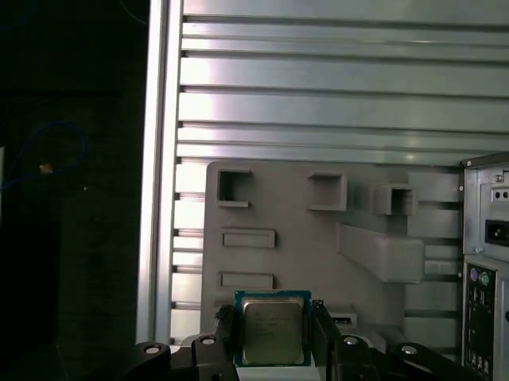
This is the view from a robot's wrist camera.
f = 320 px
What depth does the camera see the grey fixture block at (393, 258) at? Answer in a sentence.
The camera is 7.8 inches from the grey fixture block at (393, 258).

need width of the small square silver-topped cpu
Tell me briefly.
About 1.1 inches, judging by the image.

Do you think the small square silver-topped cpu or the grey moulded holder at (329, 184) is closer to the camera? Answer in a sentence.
The small square silver-topped cpu is closer.

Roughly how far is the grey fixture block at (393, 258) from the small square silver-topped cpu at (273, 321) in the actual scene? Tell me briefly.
approx 3.7 inches

